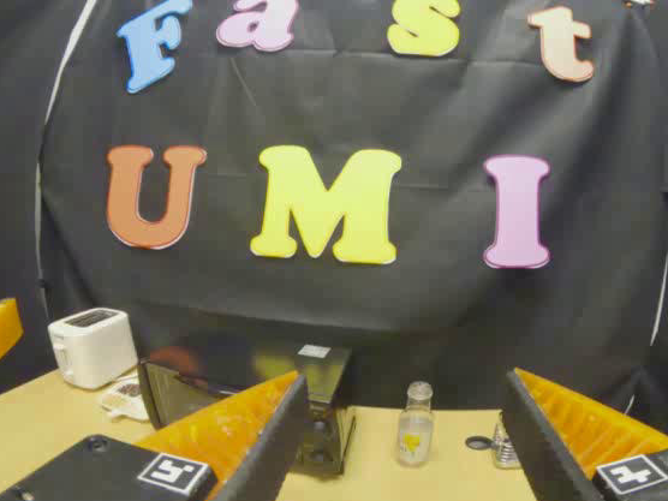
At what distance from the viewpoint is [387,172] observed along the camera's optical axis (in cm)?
90.4

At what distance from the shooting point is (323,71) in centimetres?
93.6

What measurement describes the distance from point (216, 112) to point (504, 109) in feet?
2.531

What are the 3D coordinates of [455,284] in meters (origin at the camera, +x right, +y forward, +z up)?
(0.285, 0.871, -0.092)

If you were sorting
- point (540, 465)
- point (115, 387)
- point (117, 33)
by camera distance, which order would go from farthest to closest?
1. point (117, 33)
2. point (115, 387)
3. point (540, 465)

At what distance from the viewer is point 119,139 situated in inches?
37.58

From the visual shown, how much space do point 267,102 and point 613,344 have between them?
3.849 feet

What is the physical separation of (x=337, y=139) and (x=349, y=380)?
0.638 m

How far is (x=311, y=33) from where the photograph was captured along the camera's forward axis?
940 millimetres

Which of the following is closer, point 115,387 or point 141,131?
point 115,387

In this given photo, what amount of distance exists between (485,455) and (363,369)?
0.405m

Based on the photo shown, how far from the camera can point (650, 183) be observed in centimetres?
74.5

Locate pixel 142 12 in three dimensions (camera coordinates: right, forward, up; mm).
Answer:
(-678, 905, 843)

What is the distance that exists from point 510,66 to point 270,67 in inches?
26.03

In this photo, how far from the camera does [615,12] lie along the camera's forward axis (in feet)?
2.525

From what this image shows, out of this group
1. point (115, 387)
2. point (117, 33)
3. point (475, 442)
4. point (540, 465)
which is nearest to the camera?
point (540, 465)

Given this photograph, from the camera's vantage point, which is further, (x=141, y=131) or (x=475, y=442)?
(x=141, y=131)

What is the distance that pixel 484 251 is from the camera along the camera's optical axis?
855mm

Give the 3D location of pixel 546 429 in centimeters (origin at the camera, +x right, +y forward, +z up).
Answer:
(6.0, 9.1, -6.3)

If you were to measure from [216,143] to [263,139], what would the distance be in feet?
0.443

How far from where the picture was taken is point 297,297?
3.093 ft

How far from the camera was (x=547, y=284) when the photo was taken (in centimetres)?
82.5

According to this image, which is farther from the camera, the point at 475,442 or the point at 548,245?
the point at 548,245
